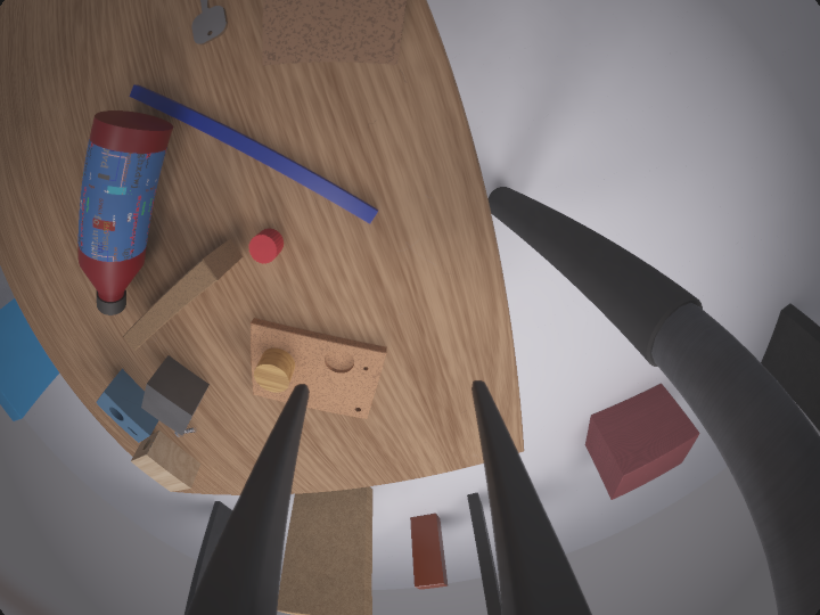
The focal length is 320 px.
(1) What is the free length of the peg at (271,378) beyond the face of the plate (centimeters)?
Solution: 2.1
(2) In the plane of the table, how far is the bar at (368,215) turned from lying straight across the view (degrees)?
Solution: 34
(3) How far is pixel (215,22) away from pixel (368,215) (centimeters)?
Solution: 18.4
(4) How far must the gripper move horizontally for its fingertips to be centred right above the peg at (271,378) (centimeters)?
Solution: 12.0
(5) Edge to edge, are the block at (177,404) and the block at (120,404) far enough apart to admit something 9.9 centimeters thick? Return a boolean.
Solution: false
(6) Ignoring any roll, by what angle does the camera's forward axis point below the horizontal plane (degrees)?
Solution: 60
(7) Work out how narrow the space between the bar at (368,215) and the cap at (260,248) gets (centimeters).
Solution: 3.9
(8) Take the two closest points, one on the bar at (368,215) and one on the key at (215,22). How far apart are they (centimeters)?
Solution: 4.4
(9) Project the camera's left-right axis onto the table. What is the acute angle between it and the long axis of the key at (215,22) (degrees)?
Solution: 78
